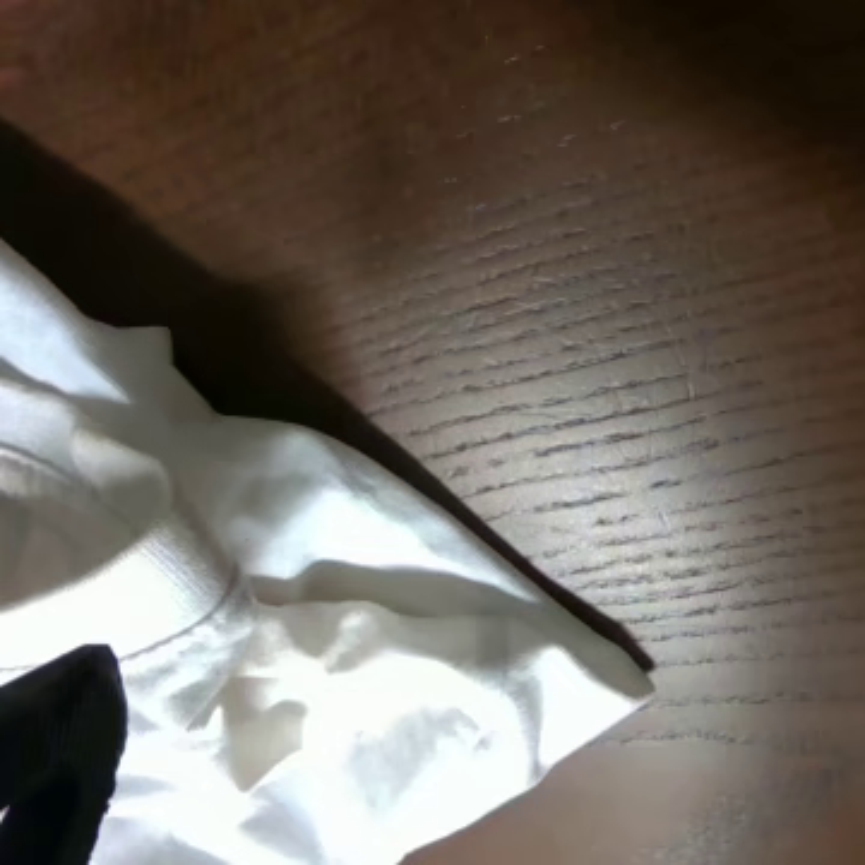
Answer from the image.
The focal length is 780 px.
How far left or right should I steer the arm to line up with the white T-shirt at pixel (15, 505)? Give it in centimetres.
Left 9.1 centimetres
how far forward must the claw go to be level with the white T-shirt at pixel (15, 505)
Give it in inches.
2.1 inches
